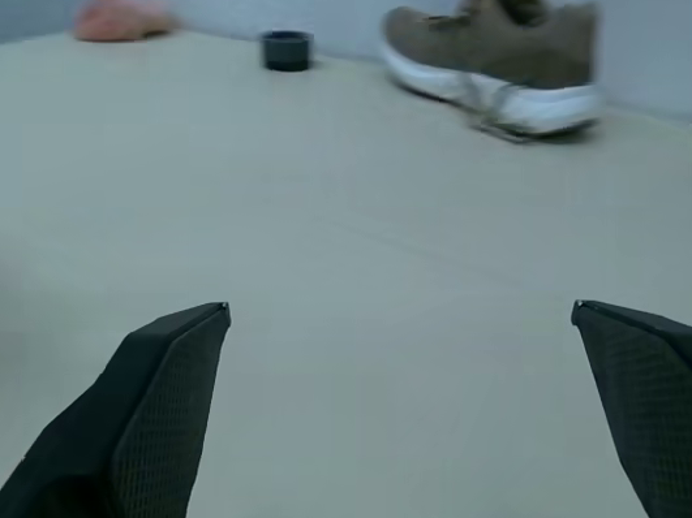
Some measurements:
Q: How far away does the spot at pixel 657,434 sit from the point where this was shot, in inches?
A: 3.0
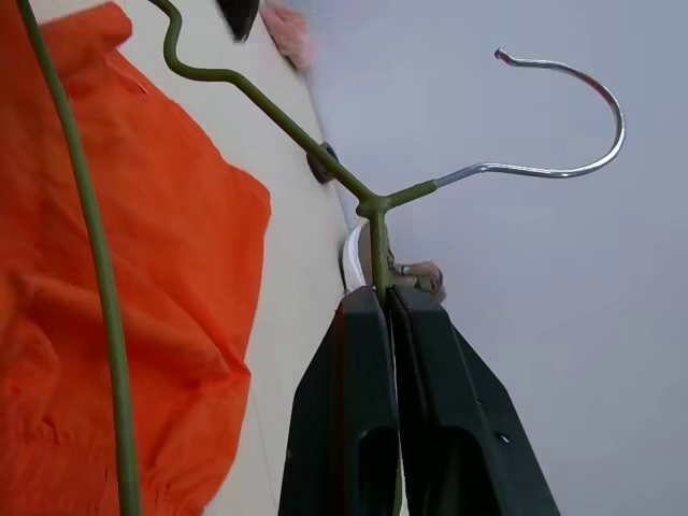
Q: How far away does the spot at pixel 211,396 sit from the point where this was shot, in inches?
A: 10.0
